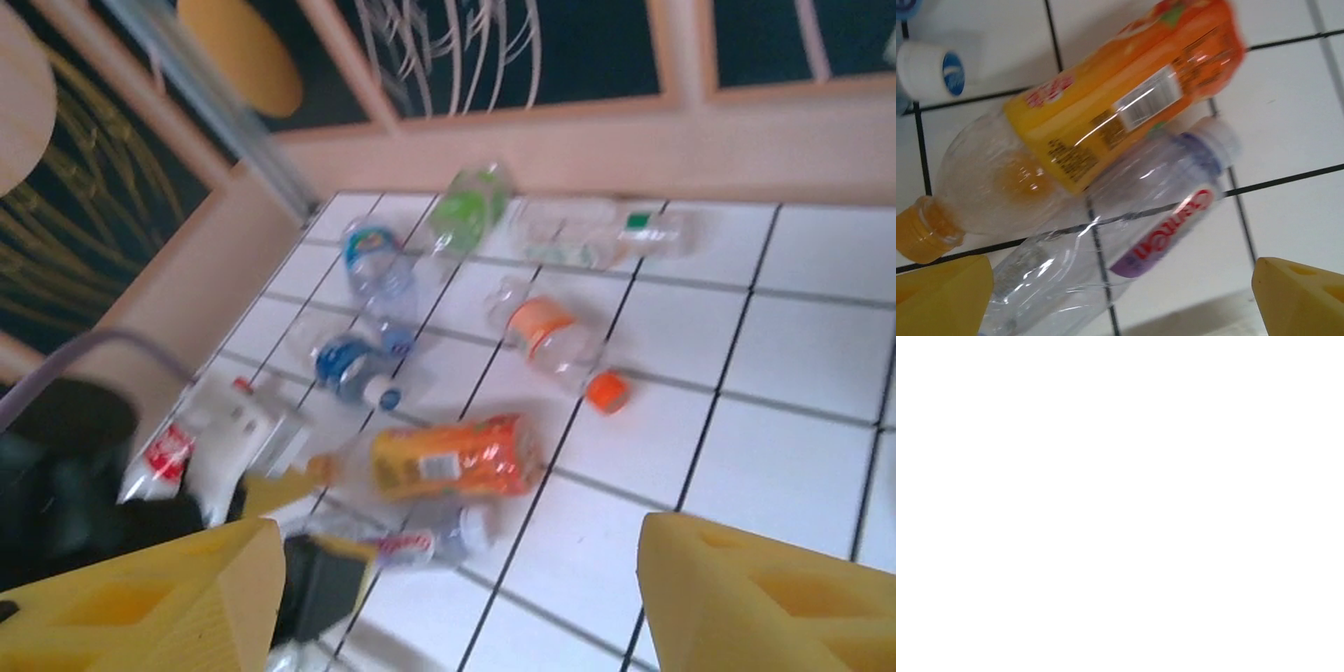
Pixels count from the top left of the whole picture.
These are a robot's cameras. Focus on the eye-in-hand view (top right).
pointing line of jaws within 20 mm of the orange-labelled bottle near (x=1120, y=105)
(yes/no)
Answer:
No.
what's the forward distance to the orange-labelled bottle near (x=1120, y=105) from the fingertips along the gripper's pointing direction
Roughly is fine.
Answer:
6 cm.
